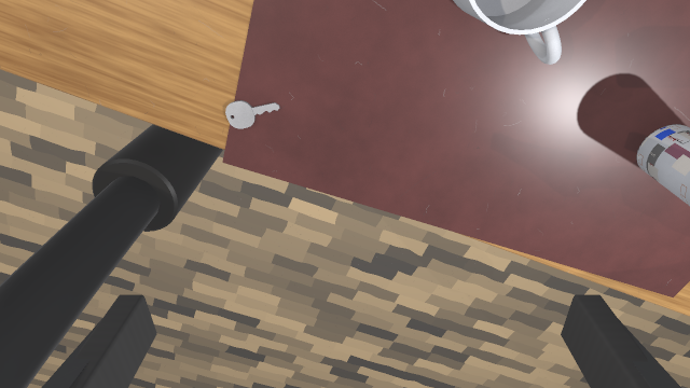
What depth would a depth sensor at the camera report for the key at x=246, y=113?
(A) 278 millimetres
(B) 398 millimetres
Answer:
(B) 398 millimetres
Please estimate how far the spot at x=444, y=262 lies from the spot at x=18, y=121.
(A) 2337 millimetres
(B) 1282 millimetres
Answer:
(B) 1282 millimetres
Is the spot at x=444, y=262 set back farther from the camera than the spot at x=621, y=125?
(A) Yes
(B) No
Answer:
(A) Yes
Now find how far the key at x=246, y=113 is from the spot at x=174, y=31.
(A) 411 millimetres
(B) 94 millimetres
(C) 45 millimetres
(D) 196 millimetres
Answer:
(B) 94 millimetres
I wonder if the spot at x=143, y=236 is further away from the camera than the spot at x=516, y=111.
(A) No
(B) Yes
Answer:
(B) Yes
Report the depth value at the spot at x=174, y=31.
(A) 648 millimetres
(B) 365 millimetres
Answer:
(B) 365 millimetres
Guess how far the spot at x=18, y=121 is from the lens.
(A) 4551 millimetres
(B) 2241 millimetres
(C) 544 millimetres
(D) 1104 millimetres
Answer:
(D) 1104 millimetres
